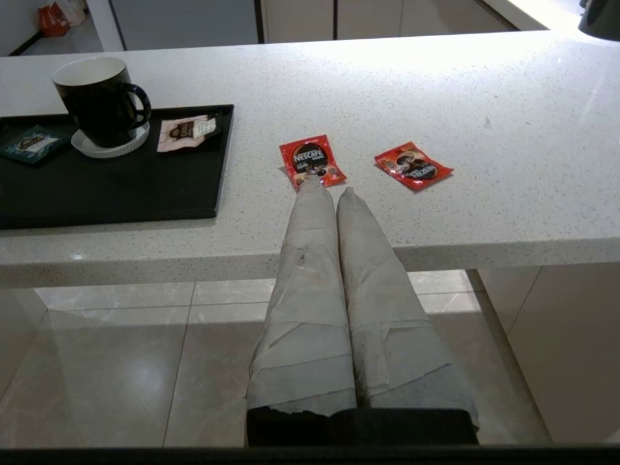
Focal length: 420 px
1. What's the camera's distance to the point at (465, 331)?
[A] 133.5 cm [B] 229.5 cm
[A] 133.5 cm
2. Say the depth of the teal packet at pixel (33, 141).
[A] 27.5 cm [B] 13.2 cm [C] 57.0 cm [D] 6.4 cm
[C] 57.0 cm
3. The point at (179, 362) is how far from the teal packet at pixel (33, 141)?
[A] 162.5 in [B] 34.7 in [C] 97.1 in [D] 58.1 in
[B] 34.7 in
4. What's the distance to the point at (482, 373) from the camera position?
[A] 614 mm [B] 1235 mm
[B] 1235 mm
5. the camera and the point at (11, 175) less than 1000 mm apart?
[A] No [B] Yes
[B] Yes
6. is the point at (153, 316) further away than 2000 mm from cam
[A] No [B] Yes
[A] No
